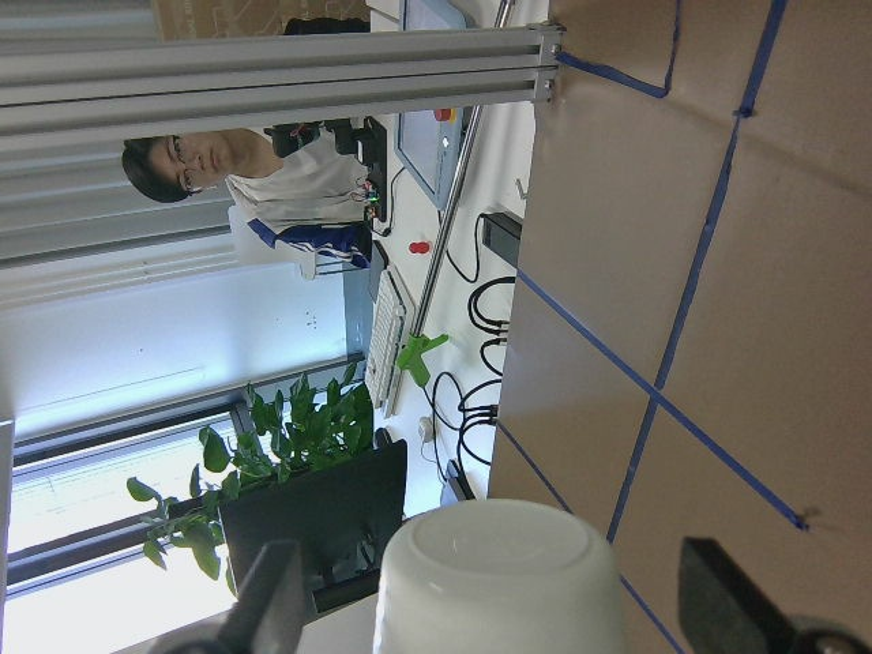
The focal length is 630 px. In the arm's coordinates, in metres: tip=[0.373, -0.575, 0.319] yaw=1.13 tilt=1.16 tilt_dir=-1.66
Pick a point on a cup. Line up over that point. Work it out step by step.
Cup: at (496, 579)
Where the gripper would land: (485, 555)
Error right in the image ≈ 0.021 m
Error up in the image ≈ 0.017 m, ignoring height (the point only appears below the landing spot because of the viewpoint)
Image right, in the arm's axes = (cos(yaw), sin(yaw)) = (cos(1.13), sin(1.13)) = (0.427, 0.904)
Image up, in the arm's axes = (-sin(yaw), cos(yaw)) = (-0.904, 0.427)
Move = error right × image right + error up × image up = 0.021 × (0.427, 0.904) + 0.017 × (-0.904, 0.427) = (-0.006, 0.026) m
Goal = tip + move = (0.373, -0.575) + (-0.006, 0.026) = (0.367, -0.549) m
Distance to move = √((-0.006)² + 0.026²) = 0.027 m
Lined up before the move (within 0.02 m)? 0.027 ≥ 0.02, so no
